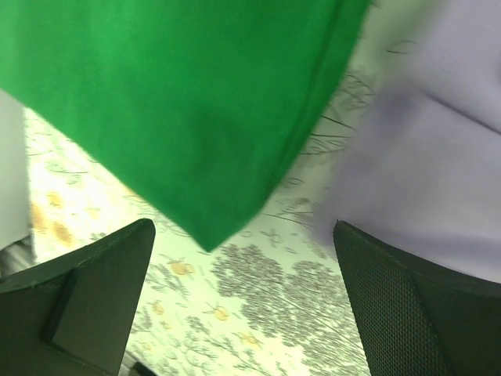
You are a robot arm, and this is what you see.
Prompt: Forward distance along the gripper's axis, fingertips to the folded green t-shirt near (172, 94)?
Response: 5.3 centimetres.

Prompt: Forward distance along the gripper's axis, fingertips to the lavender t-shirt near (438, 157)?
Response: 1.2 centimetres.

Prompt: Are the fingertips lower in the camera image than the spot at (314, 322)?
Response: No.

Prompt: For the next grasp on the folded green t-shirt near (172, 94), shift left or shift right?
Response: Left.

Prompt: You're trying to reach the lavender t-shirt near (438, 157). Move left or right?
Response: Right.

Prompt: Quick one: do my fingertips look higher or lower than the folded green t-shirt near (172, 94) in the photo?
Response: Lower.

